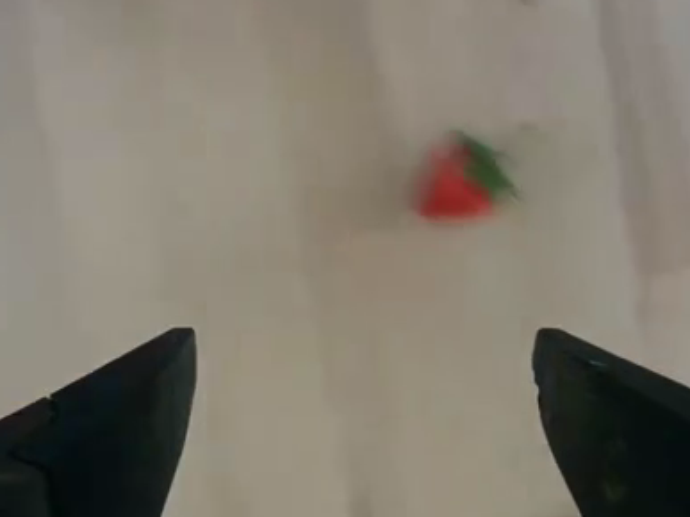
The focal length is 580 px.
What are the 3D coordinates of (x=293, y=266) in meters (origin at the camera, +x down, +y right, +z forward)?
(0.003, -0.022, 0.241)

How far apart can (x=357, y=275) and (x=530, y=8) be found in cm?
13.4

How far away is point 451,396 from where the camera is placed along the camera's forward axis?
254 millimetres

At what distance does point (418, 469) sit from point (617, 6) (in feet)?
0.71

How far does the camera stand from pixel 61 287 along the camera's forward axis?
229 mm

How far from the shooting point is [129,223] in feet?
0.76

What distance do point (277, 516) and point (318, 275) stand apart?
0.346ft

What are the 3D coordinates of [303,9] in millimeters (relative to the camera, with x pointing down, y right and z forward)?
(-102, -17, 236)

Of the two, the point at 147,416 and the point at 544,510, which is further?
the point at 544,510

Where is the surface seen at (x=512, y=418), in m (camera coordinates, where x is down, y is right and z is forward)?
(0.070, 0.072, 0.258)

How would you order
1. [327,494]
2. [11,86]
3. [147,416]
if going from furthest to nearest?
[327,494] > [11,86] > [147,416]

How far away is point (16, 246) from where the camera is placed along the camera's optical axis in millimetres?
226

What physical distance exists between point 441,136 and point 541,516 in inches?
6.79

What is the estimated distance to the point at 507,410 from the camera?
0.26 m

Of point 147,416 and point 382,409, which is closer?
point 147,416

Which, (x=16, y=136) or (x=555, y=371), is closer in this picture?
(x=555, y=371)

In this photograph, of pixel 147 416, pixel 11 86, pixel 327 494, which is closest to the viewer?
pixel 147 416

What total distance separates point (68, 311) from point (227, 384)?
0.07 metres

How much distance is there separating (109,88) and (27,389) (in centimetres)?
12.9

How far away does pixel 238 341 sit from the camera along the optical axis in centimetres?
24.0

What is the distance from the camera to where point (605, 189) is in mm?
257

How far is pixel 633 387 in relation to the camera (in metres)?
0.08

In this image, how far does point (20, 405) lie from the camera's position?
0.23m
